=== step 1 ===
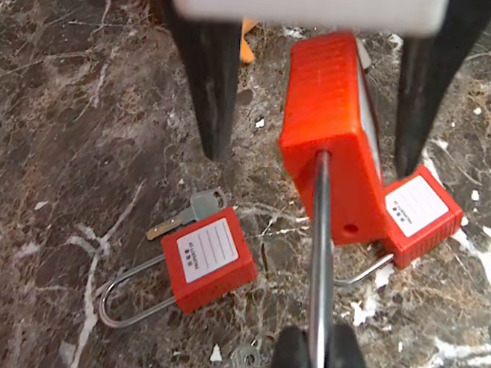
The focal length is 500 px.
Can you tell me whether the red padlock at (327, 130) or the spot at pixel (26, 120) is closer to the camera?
The red padlock at (327, 130).
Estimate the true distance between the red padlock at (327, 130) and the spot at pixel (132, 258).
245 millimetres.
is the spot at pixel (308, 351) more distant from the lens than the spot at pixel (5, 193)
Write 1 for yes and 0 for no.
0
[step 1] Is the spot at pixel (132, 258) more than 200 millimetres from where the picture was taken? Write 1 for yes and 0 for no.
1
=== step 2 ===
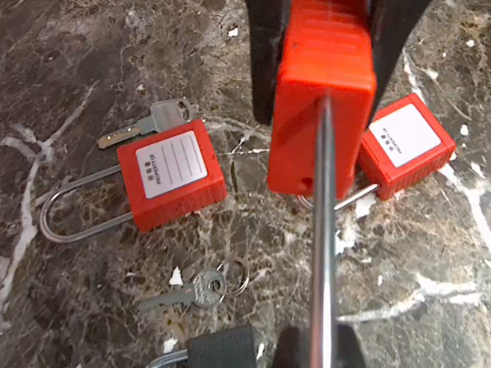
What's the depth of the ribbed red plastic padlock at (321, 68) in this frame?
102 millimetres.
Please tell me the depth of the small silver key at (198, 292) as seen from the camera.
257 millimetres.
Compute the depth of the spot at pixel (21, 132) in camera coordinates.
304 millimetres.
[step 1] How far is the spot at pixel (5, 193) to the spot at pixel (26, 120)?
64 millimetres.
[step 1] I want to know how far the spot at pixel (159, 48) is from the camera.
447 millimetres.
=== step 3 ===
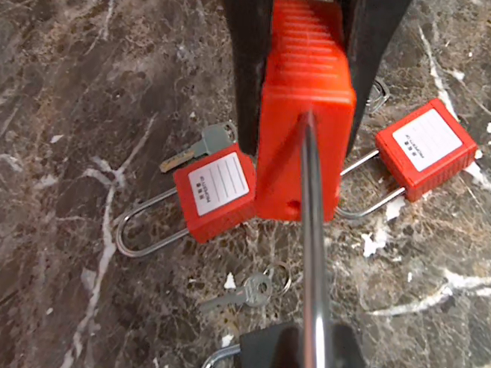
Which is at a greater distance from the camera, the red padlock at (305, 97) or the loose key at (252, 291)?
The loose key.
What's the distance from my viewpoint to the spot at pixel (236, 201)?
296 millimetres.
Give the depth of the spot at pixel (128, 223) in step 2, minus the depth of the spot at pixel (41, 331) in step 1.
-52 millimetres.
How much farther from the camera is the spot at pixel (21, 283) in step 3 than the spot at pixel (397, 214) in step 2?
66 millimetres.
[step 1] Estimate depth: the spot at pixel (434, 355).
272 millimetres.
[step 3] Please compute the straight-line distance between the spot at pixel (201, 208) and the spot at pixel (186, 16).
168 millimetres.
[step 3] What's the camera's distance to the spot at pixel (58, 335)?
313 millimetres.
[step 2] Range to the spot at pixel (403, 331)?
243 millimetres.
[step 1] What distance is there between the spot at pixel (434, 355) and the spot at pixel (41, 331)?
218 millimetres.
